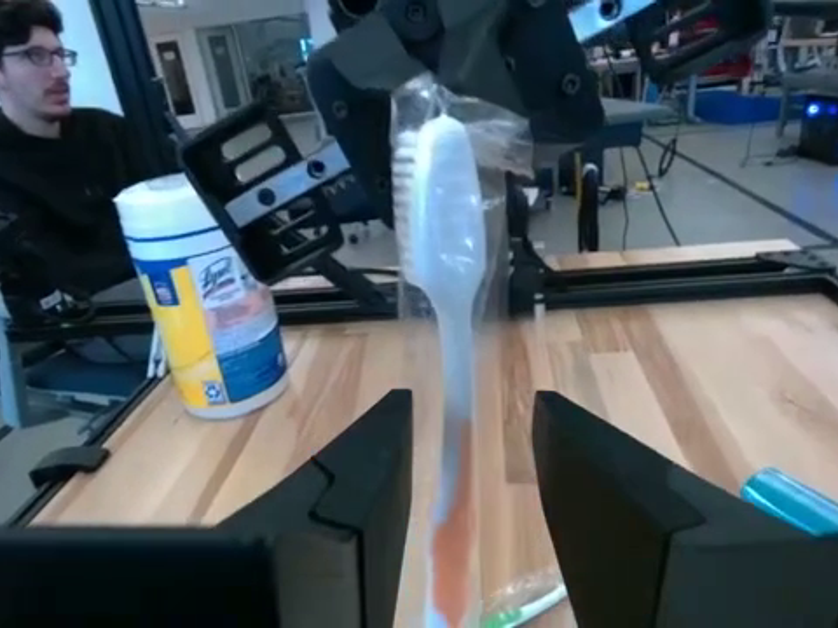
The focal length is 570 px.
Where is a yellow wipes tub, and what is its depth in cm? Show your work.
Position in the image: (212, 304)
Endpoints: (167, 176), (247, 412)
Span in the image = sqrt((247 - 167)^2 + (412 - 176)^2) = 249 px
True span ≈ 22.0 cm
Depth = focal length * true span / span in the image = 570 * 22.0 / 249 = 50.4 cm
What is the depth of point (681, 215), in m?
3.576
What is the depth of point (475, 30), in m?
0.138
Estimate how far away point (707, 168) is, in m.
4.575
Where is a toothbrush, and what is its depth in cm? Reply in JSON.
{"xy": [440, 229], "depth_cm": 10.0}
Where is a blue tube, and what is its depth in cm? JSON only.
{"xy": [774, 491], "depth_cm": 35.4}
